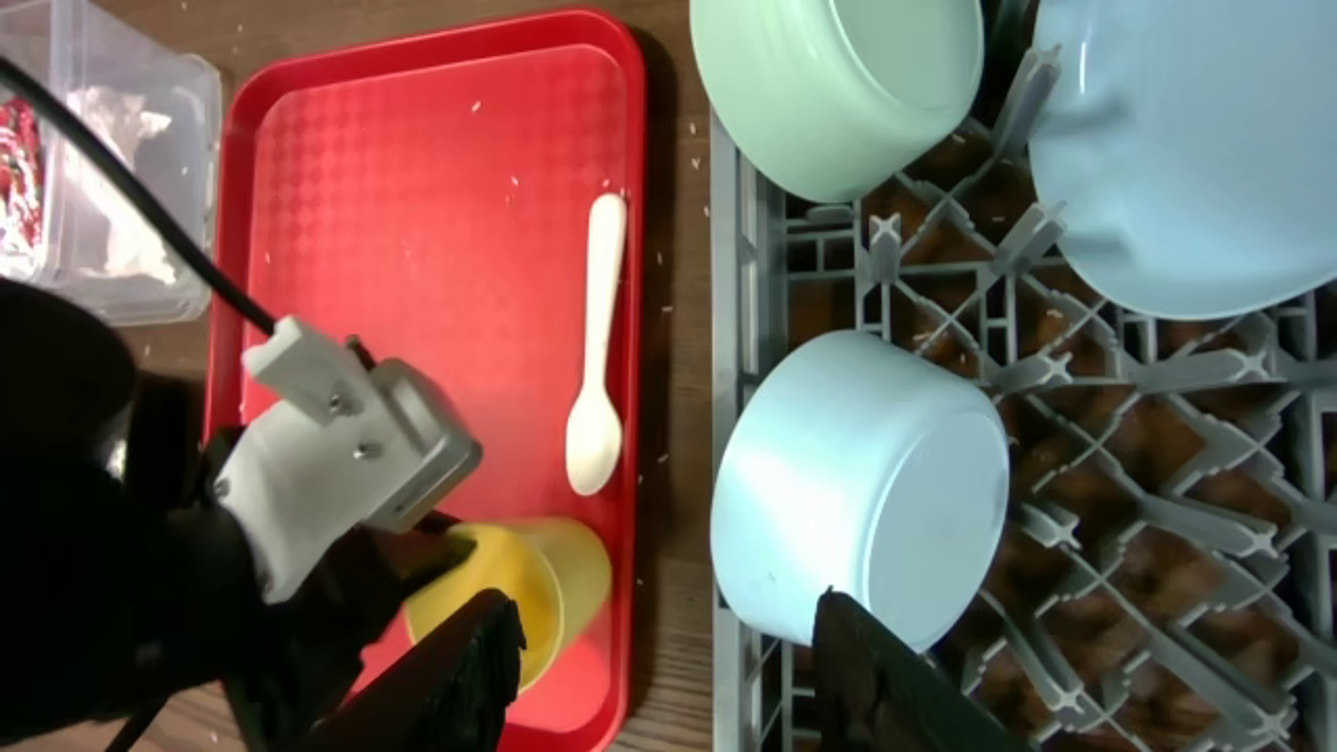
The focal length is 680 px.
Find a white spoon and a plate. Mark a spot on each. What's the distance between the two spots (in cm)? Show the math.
White spoon: at (592, 425), depth ≈ 35.4 cm
Plate: at (1181, 145), depth ≈ 22.2 cm
Offset in the image plane ≈ 23.2 cm
Depth offset = 35.4 − 22.2 = 13.2 cm
Distance = √(offset in the image plane² + depth offset²) = √(23.2² + 13.2²) = 26.7 cm
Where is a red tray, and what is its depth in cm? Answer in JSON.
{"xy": [425, 149], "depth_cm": 40.8}
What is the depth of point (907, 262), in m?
0.313
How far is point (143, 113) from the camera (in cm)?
41.8
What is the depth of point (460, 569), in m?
0.283
